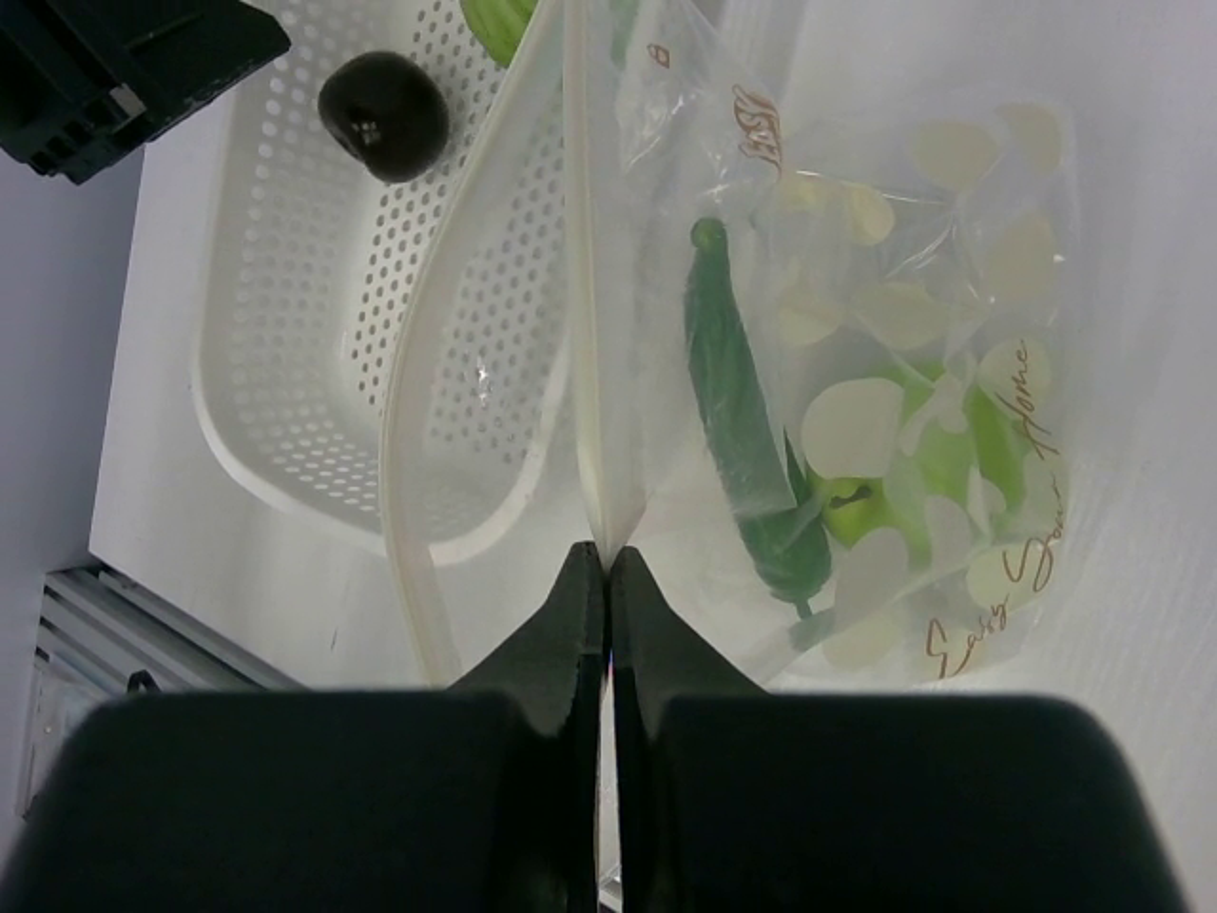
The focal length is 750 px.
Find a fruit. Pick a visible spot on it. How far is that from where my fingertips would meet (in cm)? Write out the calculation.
Where the fingertips would meet: at (607, 562), depth ≈ 14.9 cm
Fruit: at (383, 105), depth ≈ 38.5 cm
Forward = object depth − fingertip depth = 38.5 − 14.9 = 23.6 cm
Right of the fingertips ≈ -12.0 cm
Down from the fingertips ≈ -20.7 cm
Total distance = √(forward² + right² + down²) = √(23.6² + (-12.0)² + (-20.7)²) = 33.6 cm
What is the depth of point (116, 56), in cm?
24.0
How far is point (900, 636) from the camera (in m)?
0.321
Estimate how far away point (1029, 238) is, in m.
0.300
